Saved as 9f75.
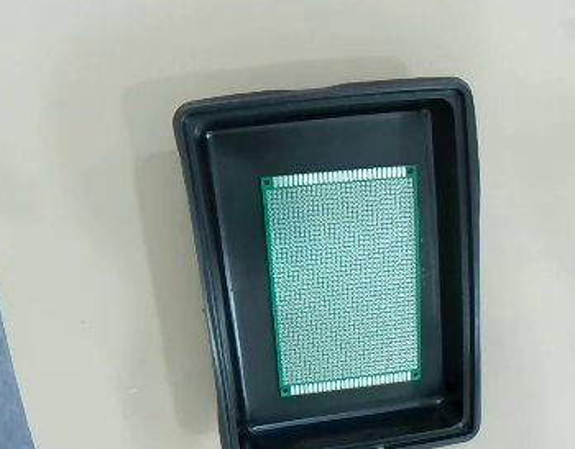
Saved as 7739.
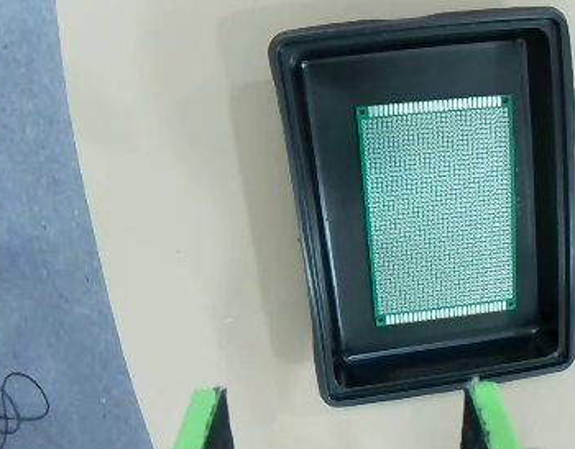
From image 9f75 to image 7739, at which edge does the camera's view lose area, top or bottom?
Top

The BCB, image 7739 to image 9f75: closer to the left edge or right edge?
Left edge

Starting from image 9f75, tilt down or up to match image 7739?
Down

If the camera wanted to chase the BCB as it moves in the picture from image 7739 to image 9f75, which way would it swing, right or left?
Left

